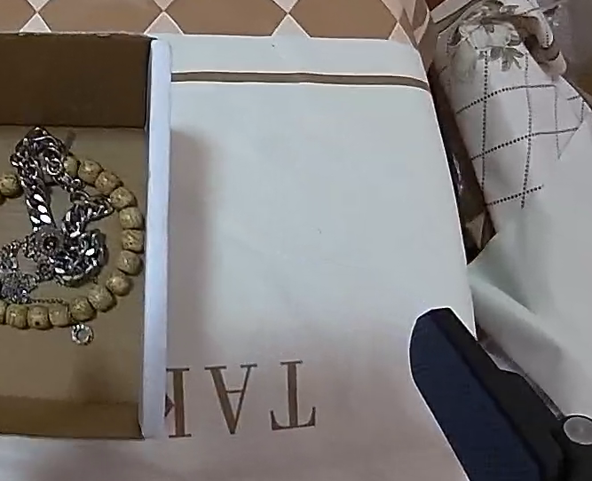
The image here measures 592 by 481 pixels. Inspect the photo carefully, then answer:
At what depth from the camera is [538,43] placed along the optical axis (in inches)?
24.35

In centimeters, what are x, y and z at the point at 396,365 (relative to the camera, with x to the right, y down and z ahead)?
(4.5, 5.5, 23.4)

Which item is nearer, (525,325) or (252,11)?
(252,11)

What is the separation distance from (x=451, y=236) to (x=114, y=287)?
0.15 m

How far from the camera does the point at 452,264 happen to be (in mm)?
251

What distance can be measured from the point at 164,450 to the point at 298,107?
15.8cm

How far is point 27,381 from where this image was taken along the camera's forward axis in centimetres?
19.2

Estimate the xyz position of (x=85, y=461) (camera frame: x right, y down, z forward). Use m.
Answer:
(-0.078, 0.090, 0.193)

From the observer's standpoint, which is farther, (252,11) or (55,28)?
(252,11)

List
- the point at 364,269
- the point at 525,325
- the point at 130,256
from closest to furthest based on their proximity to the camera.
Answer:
1. the point at 130,256
2. the point at 364,269
3. the point at 525,325

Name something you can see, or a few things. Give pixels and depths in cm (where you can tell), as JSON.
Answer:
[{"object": "wooden bead bracelet", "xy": [120, 272]}, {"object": "white cloth", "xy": [302, 228], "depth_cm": 23.4}, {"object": "silver chain", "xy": [61, 215]}]

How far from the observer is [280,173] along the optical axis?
0.771ft

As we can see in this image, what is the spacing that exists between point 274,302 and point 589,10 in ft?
2.32

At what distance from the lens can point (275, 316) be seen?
0.735ft

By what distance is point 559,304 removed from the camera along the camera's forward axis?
0.56 meters

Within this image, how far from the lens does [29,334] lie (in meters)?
0.20

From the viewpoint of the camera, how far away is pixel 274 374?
220 mm

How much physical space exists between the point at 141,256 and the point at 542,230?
19.43 inches
